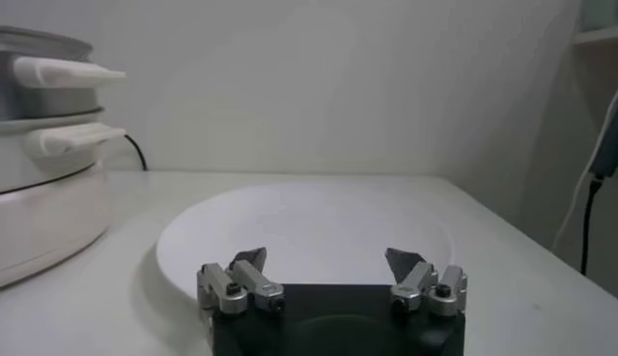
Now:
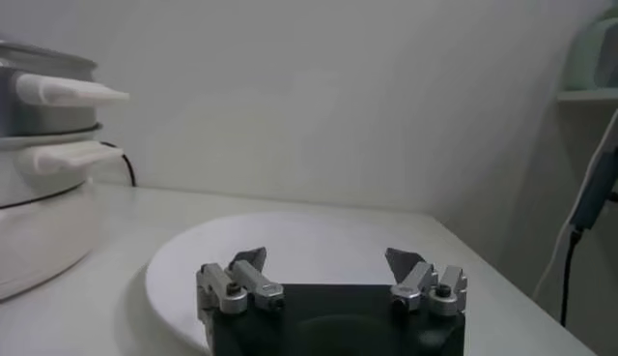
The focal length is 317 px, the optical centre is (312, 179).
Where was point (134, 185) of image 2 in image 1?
[145, 169]
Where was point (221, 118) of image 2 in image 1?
[223, 94]
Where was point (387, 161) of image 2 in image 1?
[395, 123]
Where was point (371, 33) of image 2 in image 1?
out of view
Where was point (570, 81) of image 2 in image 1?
[588, 21]
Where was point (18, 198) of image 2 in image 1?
[32, 181]
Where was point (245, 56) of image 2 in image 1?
[241, 27]
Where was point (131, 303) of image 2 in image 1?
[150, 274]
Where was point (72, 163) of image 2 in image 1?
[77, 142]
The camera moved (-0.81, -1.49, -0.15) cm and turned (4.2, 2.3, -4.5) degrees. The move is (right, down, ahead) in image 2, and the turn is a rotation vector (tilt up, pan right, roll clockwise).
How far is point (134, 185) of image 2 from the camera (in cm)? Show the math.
Same point in image 1: (145, 169)
Lens distortion: small
Corrected for the turn = (145, 169) rotated by (-4.2, -2.3, 4.5) degrees = (129, 178)
Shift in y = 178 - 185 = -7 px, too small to triangulate
Depth by eye ≈ 63.7 cm
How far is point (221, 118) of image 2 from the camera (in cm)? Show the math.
Same point in image 1: (223, 94)
Lens distortion: small
Corrected for the turn = (223, 94) rotated by (-4.2, -2.3, 4.5) degrees = (217, 110)
Shift in y = 110 - 118 = -8 px, too small to triangulate
Depth by eye ≈ 61.6 cm
